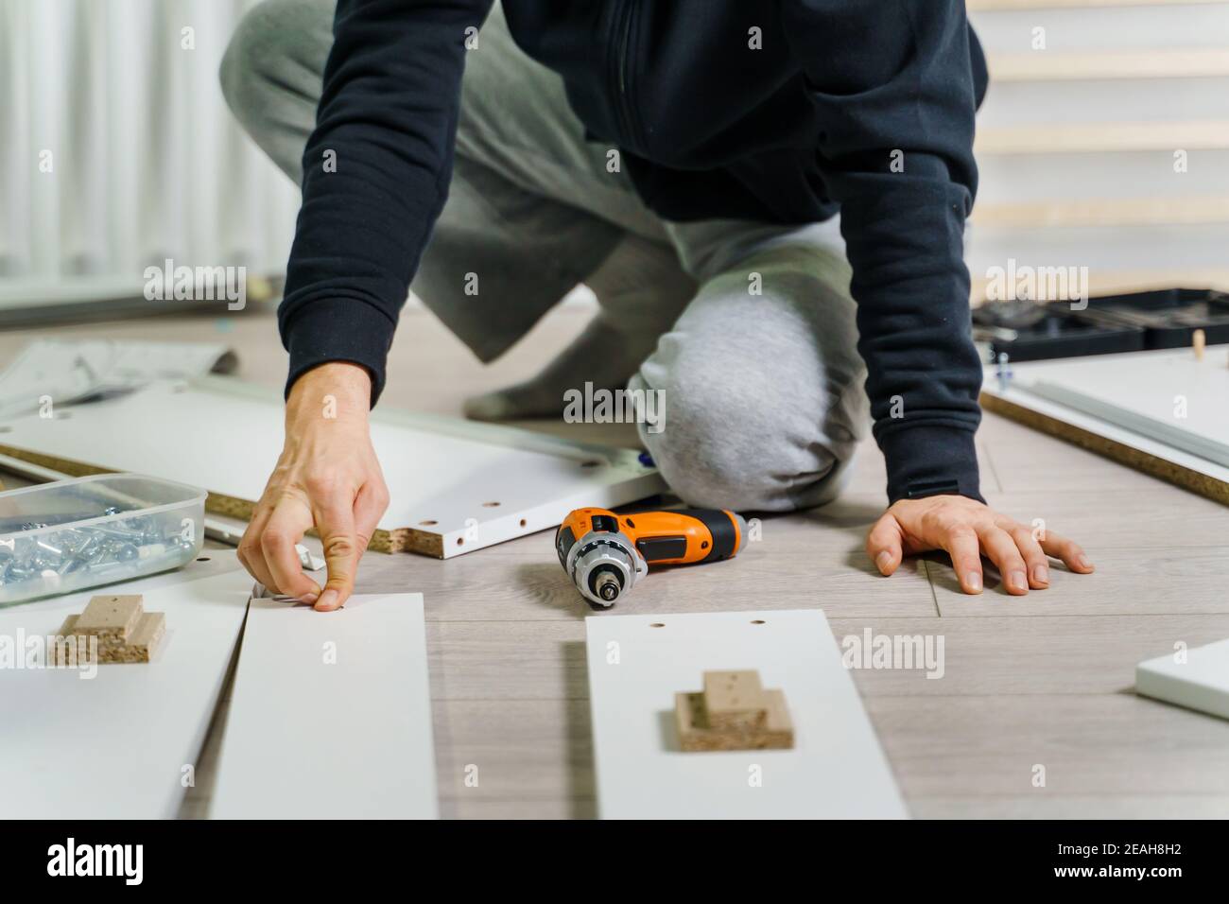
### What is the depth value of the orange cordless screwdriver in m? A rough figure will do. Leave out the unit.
1.7

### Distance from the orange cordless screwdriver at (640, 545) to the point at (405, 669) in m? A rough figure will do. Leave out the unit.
0.3

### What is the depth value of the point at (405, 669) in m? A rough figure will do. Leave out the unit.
1.5

